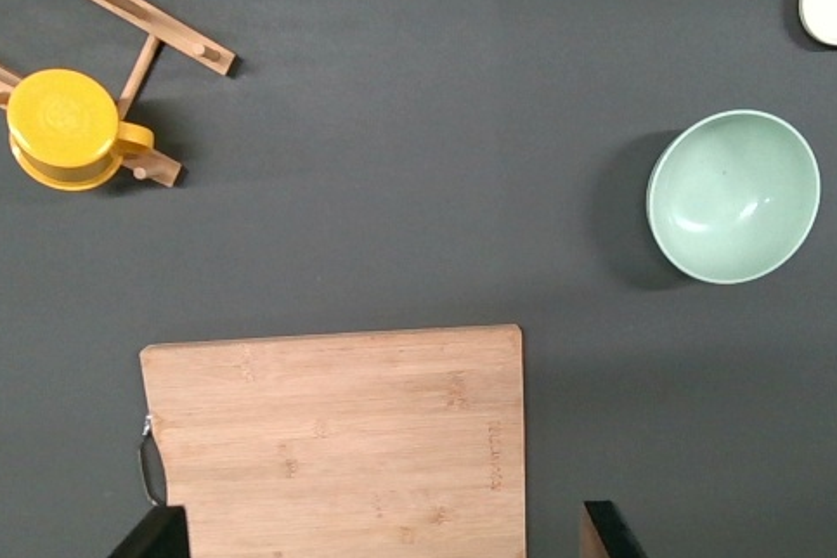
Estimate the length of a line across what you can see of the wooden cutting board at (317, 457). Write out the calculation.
Physical size ≈ 32.2 cm
Edges: (166, 466), (522, 446)
Size in pixels = √((522 − 166)² + (466 − 446)²) = 357 px
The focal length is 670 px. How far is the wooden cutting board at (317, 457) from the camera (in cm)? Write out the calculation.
Distance = focal length × physical size ÷ size in pixels = 670 × 32.2 ÷ 357 = 60.4 cm
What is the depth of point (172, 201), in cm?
56.2
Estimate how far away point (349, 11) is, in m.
0.531
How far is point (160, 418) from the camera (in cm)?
59.3
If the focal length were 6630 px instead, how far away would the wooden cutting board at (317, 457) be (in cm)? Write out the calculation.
Distance = focal length × physical size ÷ size in pixels = 6630 × 32.2 ÷ 357 = 598.0 cm
